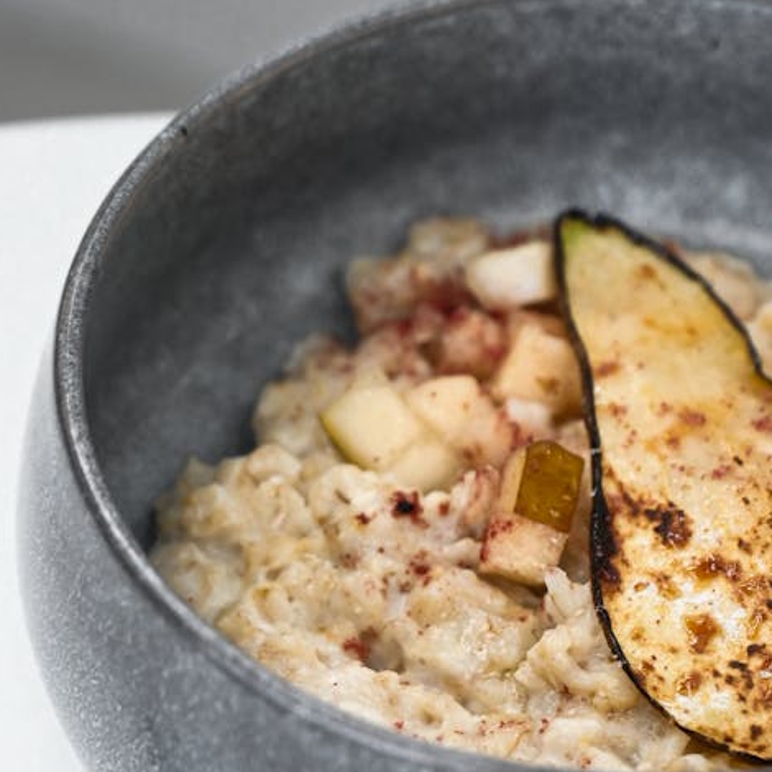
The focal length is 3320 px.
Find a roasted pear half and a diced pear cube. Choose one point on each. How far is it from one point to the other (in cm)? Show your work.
Roasted pear half: at (748, 523), depth ~ 51.6 cm
Diced pear cube: at (533, 495), depth ~ 51.7 cm
Gap in the image plane ~ 3.4 cm
Depth gap = 51.7 - 51.6 = 0.1 cm
Total distance = sqrt(gap in the image plane**2 + depth gap**2) = sqrt(3.4**2 + 0.1**2) = 3.4 cm
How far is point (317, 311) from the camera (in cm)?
57.7
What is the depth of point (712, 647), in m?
0.50
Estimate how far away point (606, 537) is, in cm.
51.2
